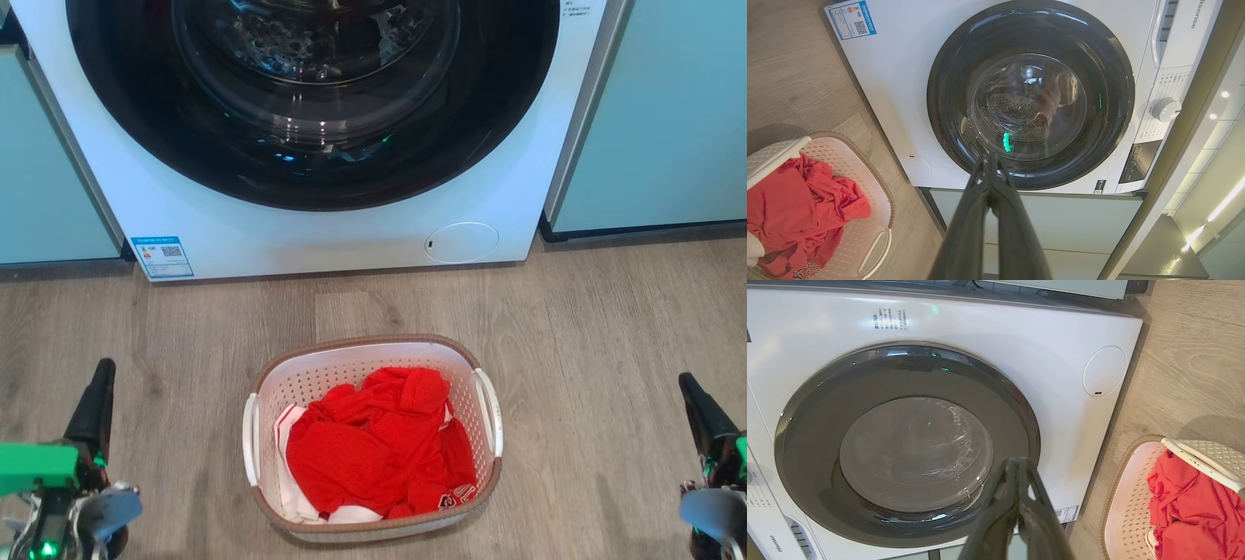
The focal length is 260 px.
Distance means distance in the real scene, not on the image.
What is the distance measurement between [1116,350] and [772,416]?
0.656 m

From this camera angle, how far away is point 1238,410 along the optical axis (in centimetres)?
38.3

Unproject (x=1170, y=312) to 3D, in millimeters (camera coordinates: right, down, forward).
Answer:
(349, -217, 502)

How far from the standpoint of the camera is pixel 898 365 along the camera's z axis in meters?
0.438

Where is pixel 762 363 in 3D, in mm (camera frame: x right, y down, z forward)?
(-359, -87, 417)

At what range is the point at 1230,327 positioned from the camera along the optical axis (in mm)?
391

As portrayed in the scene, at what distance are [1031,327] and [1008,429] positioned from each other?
20.1cm

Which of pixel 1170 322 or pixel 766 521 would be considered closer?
pixel 1170 322

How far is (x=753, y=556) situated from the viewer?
608 mm

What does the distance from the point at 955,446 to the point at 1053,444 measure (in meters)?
0.232

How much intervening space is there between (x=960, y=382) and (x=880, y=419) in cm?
17.8

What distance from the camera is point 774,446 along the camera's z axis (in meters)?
0.461

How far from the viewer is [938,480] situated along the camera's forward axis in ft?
2.089

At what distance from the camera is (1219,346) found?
411 millimetres

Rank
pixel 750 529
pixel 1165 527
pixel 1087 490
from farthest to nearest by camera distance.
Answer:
pixel 1087 490 > pixel 750 529 > pixel 1165 527

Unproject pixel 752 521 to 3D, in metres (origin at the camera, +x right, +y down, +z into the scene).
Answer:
(-0.504, 0.211, 0.553)

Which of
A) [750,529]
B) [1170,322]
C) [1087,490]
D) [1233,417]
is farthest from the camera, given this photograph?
[1087,490]

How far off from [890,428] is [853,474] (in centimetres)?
13.7

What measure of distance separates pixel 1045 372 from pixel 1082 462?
11.52 inches

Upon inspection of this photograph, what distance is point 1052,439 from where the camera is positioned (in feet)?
2.031

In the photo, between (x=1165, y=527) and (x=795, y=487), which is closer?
(x=1165, y=527)

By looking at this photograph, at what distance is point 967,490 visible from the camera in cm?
63.9

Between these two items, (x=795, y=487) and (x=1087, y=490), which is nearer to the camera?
(x=795, y=487)
